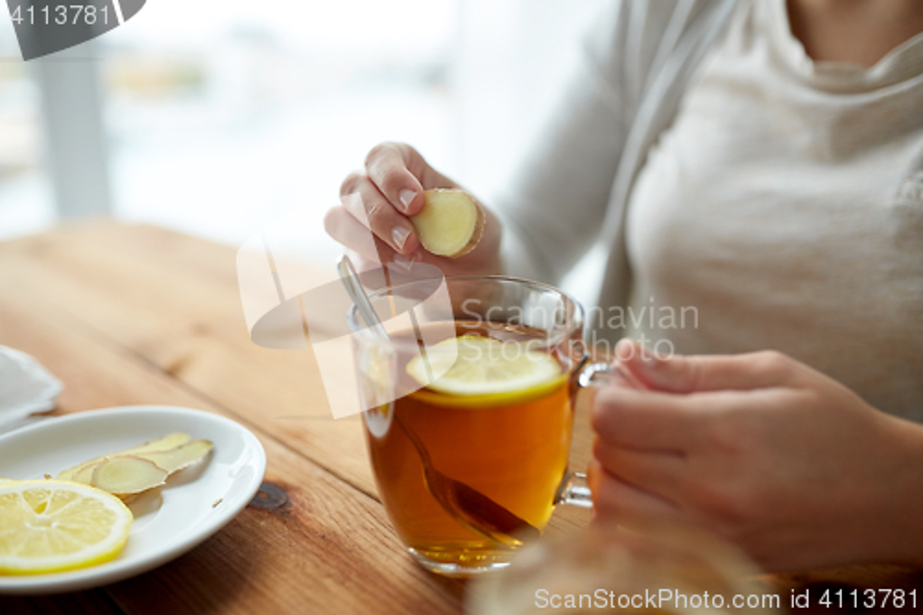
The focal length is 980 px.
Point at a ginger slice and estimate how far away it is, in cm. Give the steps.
Pixel: (144, 447)
Edges: (58, 479), (189, 434)
Span in pixels = sqrt((189 - 58)^2 + (479 - 434)^2) = 139 px
Actual span: about 5.4 cm
Depth = focal length * actual span / span in pixels = 980 * 5.4 / 139 = 38.1 cm
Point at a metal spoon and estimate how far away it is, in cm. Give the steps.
Pixel: (438, 482)
Edges: (338, 268), (508, 545)
Span in pixels = sqrt((508 - 338)^2 + (545 - 268)^2) = 325 px
Actual span: about 11.2 cm
Depth = focal length * actual span / span in pixels = 980 * 11.2 / 325 = 33.8 cm
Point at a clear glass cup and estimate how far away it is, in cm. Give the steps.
Pixel: (469, 438)
Edges: (469, 279), (469, 575)
Span in pixels = 575 - 279 = 296 px
Actual span: about 10.3 cm
Depth = focal length * actual span / span in pixels = 980 * 10.3 / 296 = 34.1 cm
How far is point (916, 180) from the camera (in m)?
0.53
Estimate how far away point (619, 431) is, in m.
0.33
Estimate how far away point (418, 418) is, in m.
0.33
